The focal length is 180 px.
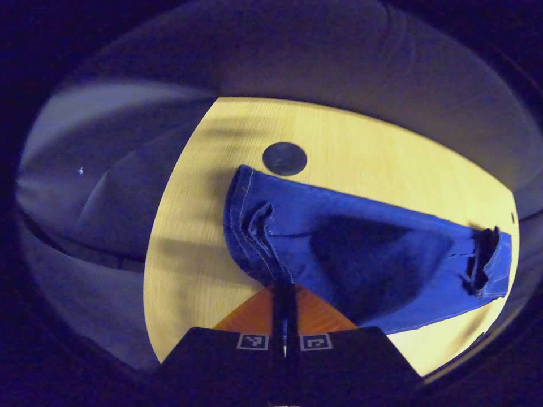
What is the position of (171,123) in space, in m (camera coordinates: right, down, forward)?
(-0.167, -0.149, 0.238)

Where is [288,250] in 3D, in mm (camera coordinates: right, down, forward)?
(15, 49, 162)

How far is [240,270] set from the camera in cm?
16.5

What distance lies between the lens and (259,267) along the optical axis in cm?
15.4

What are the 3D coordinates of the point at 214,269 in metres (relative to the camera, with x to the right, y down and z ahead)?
(-0.059, 0.076, 0.166)

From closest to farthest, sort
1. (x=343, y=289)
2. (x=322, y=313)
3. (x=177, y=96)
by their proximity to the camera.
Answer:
(x=322, y=313) < (x=343, y=289) < (x=177, y=96)

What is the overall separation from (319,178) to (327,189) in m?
0.020

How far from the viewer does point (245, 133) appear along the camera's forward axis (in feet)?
0.725

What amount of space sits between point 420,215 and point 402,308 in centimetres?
13.3

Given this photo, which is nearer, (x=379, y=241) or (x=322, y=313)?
(x=322, y=313)

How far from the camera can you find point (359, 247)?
0.165 m

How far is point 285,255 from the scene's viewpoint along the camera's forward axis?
0.159 meters

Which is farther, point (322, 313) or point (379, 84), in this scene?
point (379, 84)

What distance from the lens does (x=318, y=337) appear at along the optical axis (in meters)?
0.058

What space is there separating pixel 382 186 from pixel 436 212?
0.112 m

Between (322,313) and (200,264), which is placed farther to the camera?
(200,264)

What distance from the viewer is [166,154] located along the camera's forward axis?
26.1cm

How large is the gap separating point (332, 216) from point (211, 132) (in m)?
0.200

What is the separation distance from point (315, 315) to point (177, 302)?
0.511ft

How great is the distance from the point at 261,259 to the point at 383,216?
5.54 inches

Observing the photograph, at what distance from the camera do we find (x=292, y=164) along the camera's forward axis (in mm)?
204

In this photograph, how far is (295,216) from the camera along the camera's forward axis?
0.176 metres

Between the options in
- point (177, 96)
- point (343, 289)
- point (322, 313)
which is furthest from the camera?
point (177, 96)
